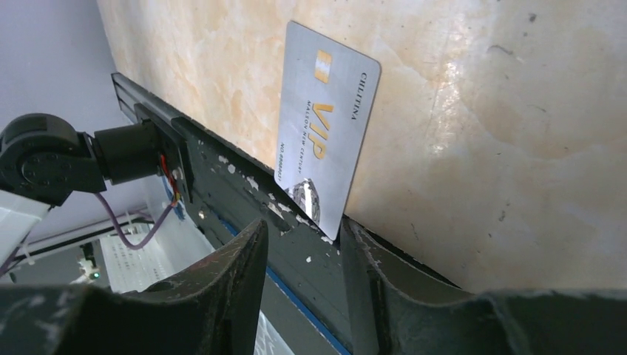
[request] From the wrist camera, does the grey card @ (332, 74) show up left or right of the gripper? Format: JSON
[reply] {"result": "right"}
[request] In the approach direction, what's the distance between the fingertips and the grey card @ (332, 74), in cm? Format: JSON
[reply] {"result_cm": 2.8}
